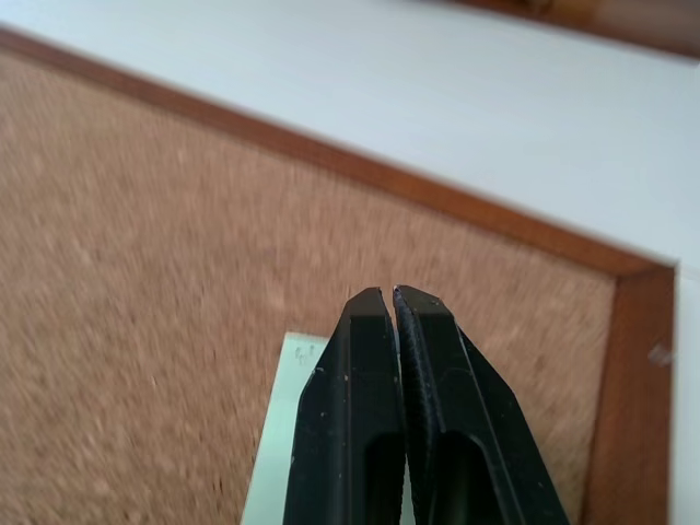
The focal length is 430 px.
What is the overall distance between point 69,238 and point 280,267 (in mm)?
74

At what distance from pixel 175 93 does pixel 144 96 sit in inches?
0.57

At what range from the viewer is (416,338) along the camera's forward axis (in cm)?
7.5

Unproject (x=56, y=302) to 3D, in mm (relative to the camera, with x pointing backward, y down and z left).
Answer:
(-130, 12, 88)

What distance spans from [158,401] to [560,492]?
0.103m

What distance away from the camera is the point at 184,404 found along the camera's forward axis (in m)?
0.112

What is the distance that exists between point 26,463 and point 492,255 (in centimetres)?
14.6

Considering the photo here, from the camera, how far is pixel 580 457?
0.354 feet

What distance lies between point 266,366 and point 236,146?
10.4cm

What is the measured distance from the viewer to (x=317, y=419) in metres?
0.063

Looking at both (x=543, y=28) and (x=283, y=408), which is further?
(x=543, y=28)

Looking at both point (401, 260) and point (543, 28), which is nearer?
point (401, 260)

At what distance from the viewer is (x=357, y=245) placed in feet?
0.493

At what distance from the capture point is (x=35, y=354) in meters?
0.119

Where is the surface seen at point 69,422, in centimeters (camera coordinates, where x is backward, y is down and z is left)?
(-10.8, 4.0, 7.0)

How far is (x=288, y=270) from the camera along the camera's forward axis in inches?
5.59

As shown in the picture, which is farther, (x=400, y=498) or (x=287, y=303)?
(x=287, y=303)

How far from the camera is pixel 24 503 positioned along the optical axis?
0.315 ft

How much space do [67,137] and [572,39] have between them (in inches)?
12.44

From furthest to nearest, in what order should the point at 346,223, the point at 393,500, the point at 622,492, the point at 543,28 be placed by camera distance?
the point at 543,28 > the point at 346,223 > the point at 622,492 > the point at 393,500

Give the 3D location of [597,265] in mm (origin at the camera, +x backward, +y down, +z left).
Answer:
(-148, 1, -87)

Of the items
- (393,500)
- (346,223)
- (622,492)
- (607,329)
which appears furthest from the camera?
(346,223)

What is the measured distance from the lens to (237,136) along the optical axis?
7.36 inches
